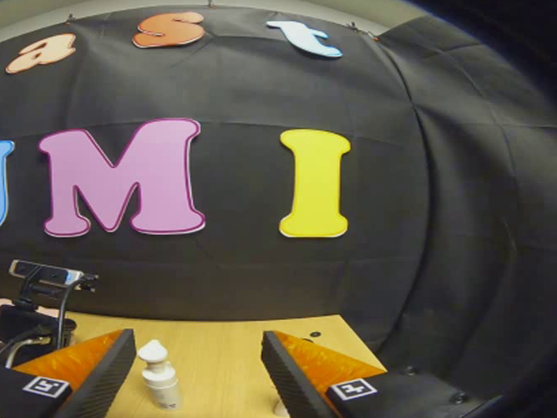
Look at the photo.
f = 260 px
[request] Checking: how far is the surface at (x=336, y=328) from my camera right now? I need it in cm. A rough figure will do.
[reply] 59 cm.
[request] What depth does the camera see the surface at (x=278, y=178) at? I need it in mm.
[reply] 541 mm.
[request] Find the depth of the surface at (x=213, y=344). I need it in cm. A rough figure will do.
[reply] 47 cm.
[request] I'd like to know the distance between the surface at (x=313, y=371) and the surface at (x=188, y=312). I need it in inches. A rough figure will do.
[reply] 22 in.
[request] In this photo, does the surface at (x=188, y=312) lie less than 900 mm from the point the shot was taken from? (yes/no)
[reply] Yes.
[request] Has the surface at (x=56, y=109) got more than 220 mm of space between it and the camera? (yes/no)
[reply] Yes.
